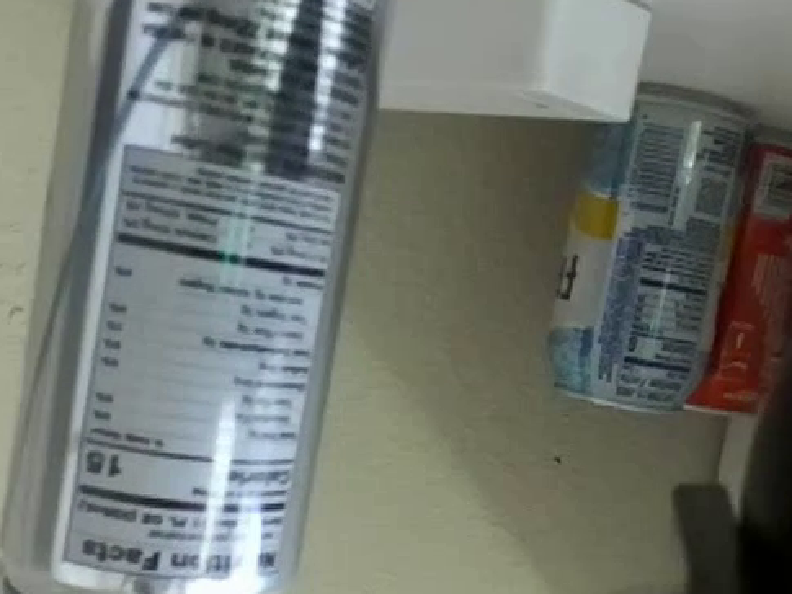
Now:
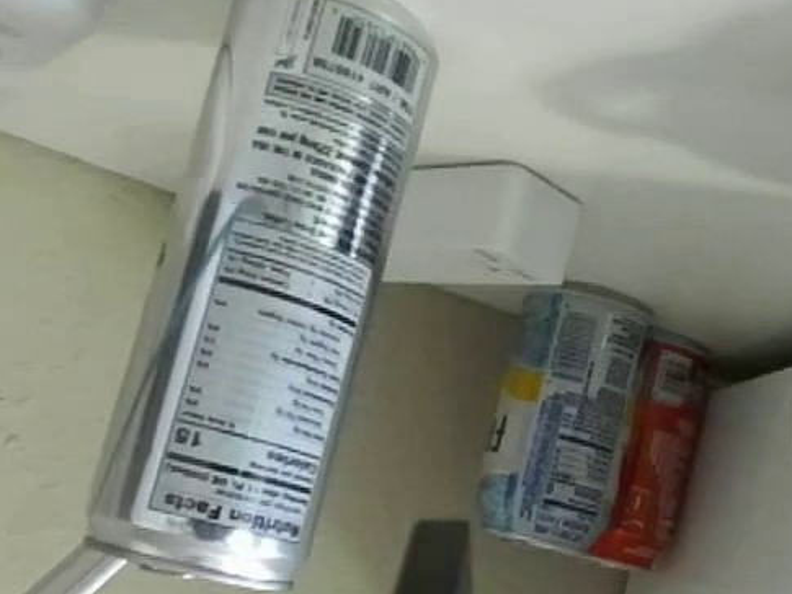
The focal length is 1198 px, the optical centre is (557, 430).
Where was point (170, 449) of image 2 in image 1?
[82, 481]
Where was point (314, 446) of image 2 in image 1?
[282, 447]
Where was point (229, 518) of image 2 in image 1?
[172, 565]
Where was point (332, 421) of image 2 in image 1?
[307, 398]
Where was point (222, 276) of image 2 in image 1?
[122, 233]
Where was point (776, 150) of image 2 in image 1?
out of view
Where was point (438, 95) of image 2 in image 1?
out of view
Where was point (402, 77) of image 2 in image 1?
out of view
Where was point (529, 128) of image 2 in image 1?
out of view
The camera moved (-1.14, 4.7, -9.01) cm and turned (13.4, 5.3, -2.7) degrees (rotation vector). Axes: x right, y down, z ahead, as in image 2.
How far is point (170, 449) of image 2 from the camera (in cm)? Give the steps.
In image 1: (82, 481)
Lens distortion: small
With the camera's turn undone = (82, 481) rotated by (-13.4, -5.3, 2.7) degrees = (-82, 751)
Disparity in y = 751 - 449 = 302 px
Pixels from centre = 751 - 430 = 321 px
Depth = (focal length * move down - pixels from centre * move ahead) / disparity = (1198 * 4.7 - 321 * (-9.01)) / 302 = (5630.6 - (-2892.21)) / 302 = 8522.81 / 302 = 28.2 cm
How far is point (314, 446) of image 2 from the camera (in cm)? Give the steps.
In image 1: (282, 447)
Lens distortion: small
With the camera's turn undone = (282, 447) rotated by (-13.4, -5.3, 2.7) degrees = (144, 721)
Disparity in y = 721 - 446 = 275 px
Pixels from centre = 721 - 430 = 291 px
Depth = (focal length * move down - pixels from centre * move ahead) / disparity = (1198 * 4.7 - 291 * (-9.01)) / 275 = (5630.6 - (-2621.91)) / 275 = 8252.51 / 275 = 30.0 cm
